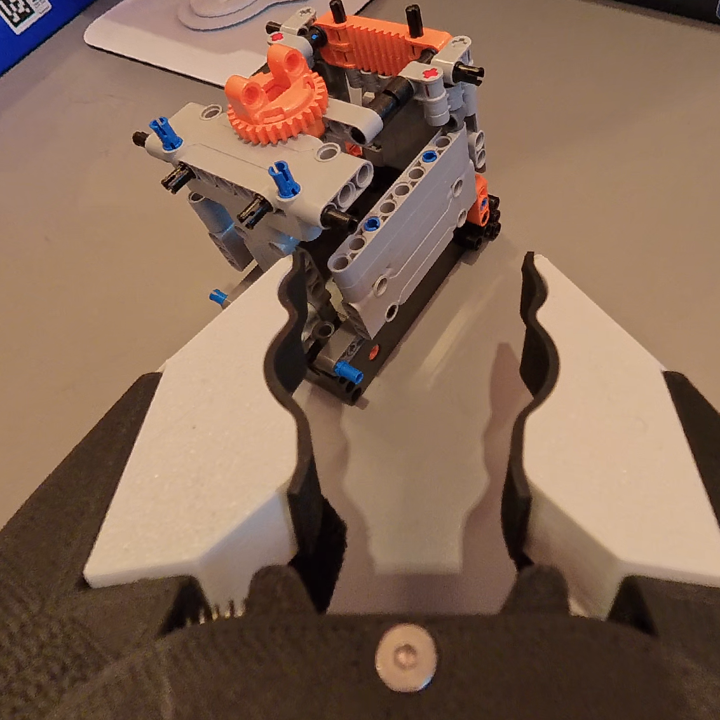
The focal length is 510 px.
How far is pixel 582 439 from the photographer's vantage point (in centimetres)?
7.6

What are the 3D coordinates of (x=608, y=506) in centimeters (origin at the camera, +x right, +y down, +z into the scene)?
(3.4, 1.9, 6.7)

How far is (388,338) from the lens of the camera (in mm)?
202

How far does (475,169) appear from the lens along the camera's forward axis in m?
0.18

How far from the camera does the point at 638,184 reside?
215mm

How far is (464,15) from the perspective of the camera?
1.020 feet

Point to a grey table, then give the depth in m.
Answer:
[662, 224], 0.203 m

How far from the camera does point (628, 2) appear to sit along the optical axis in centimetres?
27.4

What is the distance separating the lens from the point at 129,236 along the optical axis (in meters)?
0.29

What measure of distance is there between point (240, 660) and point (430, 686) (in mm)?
18

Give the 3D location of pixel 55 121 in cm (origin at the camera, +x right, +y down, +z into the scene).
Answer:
(-21.0, -17.0, 36.9)

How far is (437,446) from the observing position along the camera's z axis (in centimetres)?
19.0

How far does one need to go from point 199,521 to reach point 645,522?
58mm

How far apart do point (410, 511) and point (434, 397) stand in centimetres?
4.2

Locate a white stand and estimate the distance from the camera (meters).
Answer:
[239,6], 0.367 meters
